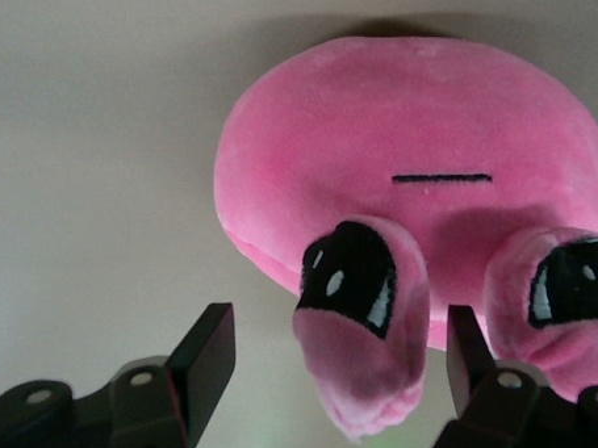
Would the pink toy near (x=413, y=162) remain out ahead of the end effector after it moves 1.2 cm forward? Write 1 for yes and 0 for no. 1
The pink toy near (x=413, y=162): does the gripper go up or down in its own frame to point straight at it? Move up.
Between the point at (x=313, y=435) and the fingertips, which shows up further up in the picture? In the picture, the fingertips appear further up.
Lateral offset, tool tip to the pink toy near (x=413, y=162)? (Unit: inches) For the pink toy near (x=413, y=162): 1.0 in right.
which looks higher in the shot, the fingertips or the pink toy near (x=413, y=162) In the shot, the pink toy near (x=413, y=162) appears higher than the fingertips.
